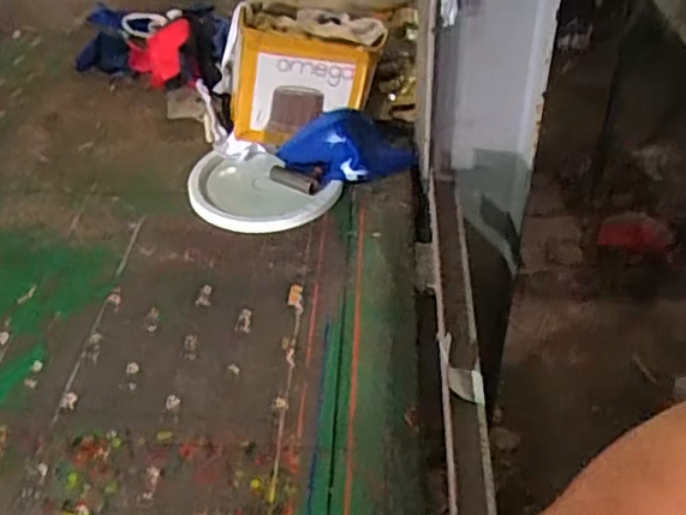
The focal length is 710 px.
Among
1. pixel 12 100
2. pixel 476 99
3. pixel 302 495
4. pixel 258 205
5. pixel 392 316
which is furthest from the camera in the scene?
pixel 12 100

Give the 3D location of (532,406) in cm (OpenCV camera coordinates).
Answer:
(45.8, 35.9, 171.9)

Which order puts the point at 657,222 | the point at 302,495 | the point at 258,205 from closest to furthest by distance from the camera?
the point at 302,495 → the point at 258,205 → the point at 657,222

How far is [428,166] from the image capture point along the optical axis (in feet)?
3.125

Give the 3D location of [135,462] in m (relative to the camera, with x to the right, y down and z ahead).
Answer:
(-0.183, 0.180, 0.624)

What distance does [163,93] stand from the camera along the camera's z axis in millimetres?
1111

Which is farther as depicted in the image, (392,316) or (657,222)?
(657,222)

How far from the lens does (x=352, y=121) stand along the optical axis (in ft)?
3.014

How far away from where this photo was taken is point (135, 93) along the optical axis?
1.137 m

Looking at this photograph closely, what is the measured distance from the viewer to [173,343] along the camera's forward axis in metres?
0.732

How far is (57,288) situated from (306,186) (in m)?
0.320

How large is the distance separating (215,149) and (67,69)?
423 mm

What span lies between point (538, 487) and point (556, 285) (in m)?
0.612

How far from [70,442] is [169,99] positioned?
616mm

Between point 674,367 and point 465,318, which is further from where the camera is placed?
point 674,367

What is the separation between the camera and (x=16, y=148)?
100.2 cm

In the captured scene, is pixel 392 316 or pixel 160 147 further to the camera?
pixel 160 147

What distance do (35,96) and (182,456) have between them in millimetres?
747

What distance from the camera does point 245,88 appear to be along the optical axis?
877 millimetres

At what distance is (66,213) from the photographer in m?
0.892

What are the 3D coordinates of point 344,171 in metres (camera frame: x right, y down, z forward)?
(0.001, -0.111, 0.900)

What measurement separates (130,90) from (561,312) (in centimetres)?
126.9

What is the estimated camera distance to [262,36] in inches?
34.44
